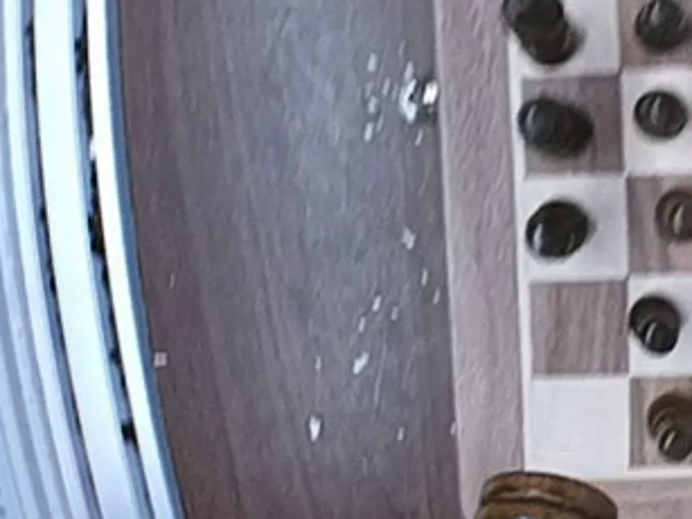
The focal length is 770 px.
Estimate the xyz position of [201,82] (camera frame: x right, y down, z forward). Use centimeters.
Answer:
(-5.5, -6.5, 28.0)

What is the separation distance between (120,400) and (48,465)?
0.056 m

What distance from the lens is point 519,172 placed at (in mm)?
222

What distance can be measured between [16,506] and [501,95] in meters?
0.291

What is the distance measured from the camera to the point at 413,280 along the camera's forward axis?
0.859 feet

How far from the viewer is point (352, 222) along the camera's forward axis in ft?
0.874

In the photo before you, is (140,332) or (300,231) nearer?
(300,231)

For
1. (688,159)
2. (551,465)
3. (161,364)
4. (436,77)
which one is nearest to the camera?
(688,159)

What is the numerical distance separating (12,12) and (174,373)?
171 millimetres

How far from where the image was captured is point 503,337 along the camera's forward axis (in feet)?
0.752

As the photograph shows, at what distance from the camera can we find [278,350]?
0.927 feet

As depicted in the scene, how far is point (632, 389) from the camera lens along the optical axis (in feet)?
0.714

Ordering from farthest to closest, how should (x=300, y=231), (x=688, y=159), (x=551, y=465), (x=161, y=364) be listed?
1. (x=161, y=364)
2. (x=300, y=231)
3. (x=551, y=465)
4. (x=688, y=159)

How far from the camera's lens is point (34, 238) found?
1.030 feet

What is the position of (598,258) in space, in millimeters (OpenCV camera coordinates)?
(74, 0, 217)

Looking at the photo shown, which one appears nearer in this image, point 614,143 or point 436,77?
point 614,143

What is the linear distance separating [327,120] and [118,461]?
0.559 feet

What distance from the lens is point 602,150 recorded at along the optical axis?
213 millimetres

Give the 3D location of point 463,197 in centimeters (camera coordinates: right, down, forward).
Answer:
(3.5, -1.9, 22.9)

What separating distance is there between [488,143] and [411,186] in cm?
4.1

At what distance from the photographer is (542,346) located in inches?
8.88
